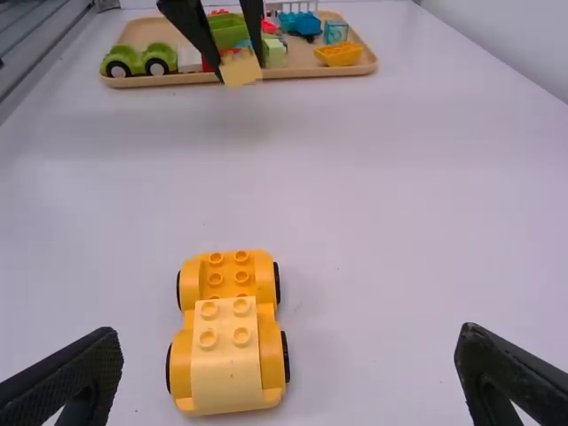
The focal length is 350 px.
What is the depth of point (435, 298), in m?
0.229
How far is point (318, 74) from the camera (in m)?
0.463
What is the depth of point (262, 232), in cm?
27.0
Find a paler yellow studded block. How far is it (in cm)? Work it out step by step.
Position in the image: (226, 350)
Opposite edges: (174, 337), (280, 327)
Span in pixels = sqrt((280 - 174)^2 + (337 - 327)^2) = 106 px
Physical span ≈ 5.4 cm
Depth = focal length * physical span / span in pixels = 350 * 5.4 / 106 = 17.8 cm
